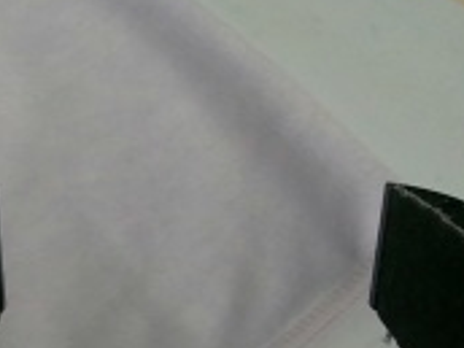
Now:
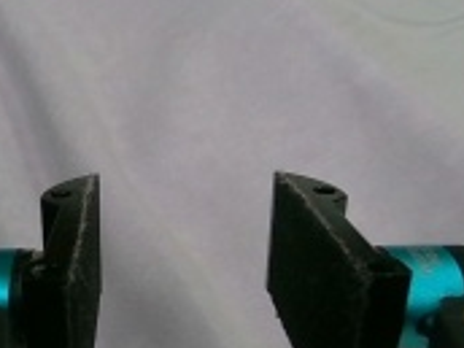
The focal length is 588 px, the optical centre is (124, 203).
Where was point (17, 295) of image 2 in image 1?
on the gripper
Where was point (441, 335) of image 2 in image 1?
on the gripper
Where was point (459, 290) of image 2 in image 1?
on the gripper
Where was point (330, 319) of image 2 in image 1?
on the gripper
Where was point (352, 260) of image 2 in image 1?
on the gripper
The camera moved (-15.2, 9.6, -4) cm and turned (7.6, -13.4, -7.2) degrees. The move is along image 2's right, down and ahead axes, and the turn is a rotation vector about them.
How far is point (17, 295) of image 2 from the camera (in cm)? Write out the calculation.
Same point in image 1: it moves with the camera, so can't triangulate
Estimated depth: about 7.8 cm
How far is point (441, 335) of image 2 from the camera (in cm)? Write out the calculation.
Same point in image 1: it moves with the camera, so can't triangulate
Estimated depth: about 6.9 cm
